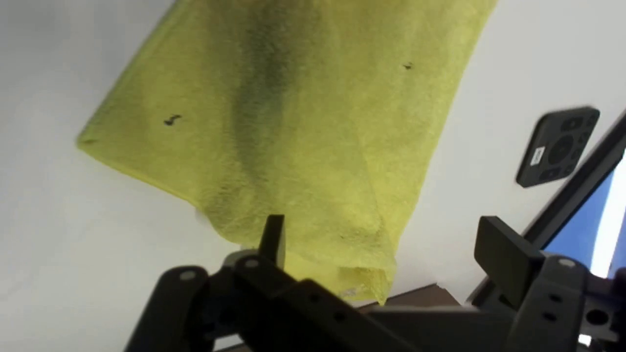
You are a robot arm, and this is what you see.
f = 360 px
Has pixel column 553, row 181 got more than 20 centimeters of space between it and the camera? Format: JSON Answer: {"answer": true}
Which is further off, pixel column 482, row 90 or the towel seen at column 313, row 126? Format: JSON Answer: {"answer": "pixel column 482, row 90"}
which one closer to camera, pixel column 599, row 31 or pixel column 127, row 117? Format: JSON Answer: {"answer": "pixel column 127, row 117"}
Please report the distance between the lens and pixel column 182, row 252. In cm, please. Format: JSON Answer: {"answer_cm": 26.5}
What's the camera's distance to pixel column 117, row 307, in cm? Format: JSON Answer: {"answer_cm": 26.6}
